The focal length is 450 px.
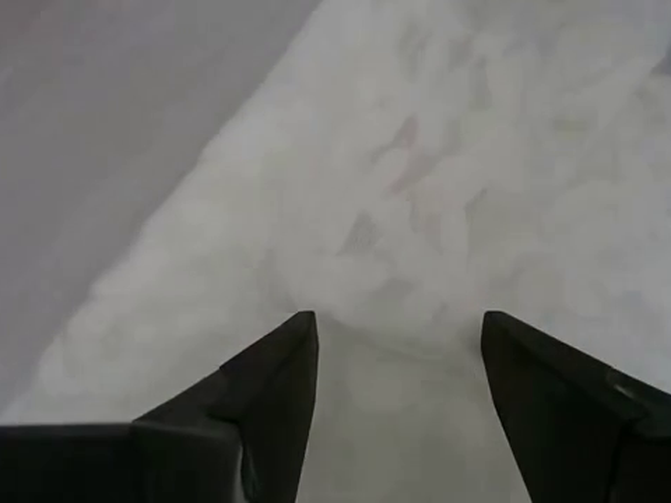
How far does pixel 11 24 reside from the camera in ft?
0.68

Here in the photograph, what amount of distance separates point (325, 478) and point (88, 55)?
0.628ft

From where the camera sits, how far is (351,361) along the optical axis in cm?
12.8

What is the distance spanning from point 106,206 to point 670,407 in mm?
165

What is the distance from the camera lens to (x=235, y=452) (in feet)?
0.19

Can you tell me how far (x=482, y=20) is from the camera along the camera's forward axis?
18.9cm

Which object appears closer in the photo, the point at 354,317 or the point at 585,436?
the point at 585,436

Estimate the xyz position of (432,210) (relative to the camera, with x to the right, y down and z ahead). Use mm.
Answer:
(32, -14, 148)

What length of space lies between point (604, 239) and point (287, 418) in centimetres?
12.0

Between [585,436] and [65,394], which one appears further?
[65,394]

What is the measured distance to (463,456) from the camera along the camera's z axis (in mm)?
116

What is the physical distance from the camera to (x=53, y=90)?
18.7 centimetres

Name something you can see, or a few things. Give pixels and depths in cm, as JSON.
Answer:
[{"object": "white cloth", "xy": [397, 266], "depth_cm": 13.9}]

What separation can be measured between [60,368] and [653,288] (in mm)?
178

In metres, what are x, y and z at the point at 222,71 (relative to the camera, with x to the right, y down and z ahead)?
(-0.046, -0.073, 0.187)

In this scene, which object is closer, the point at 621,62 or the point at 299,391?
the point at 299,391

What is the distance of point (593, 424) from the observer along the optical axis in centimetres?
6.2

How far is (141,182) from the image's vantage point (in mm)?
164
